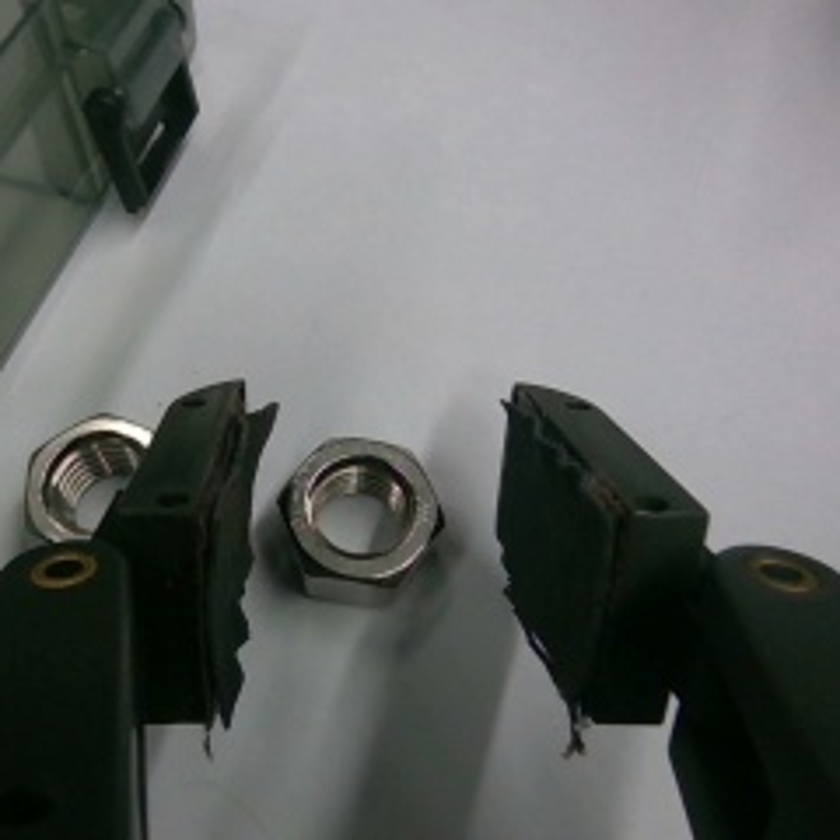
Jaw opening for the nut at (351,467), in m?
0.020m.
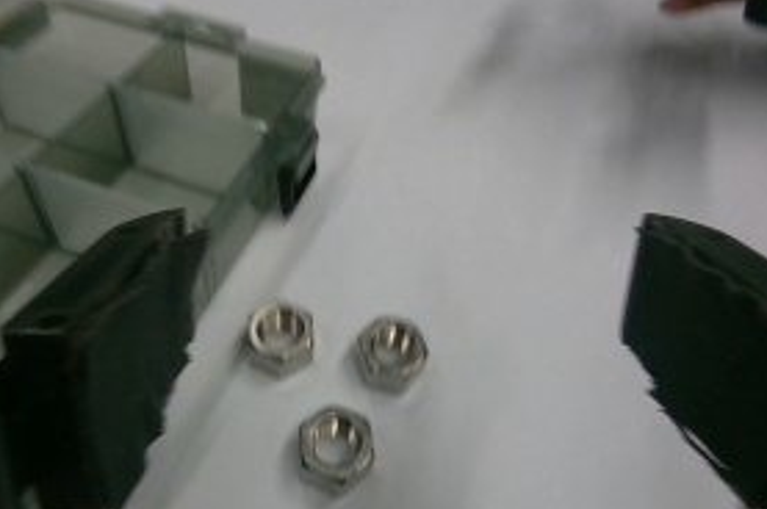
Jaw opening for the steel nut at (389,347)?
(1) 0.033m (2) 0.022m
(2) 0.022m
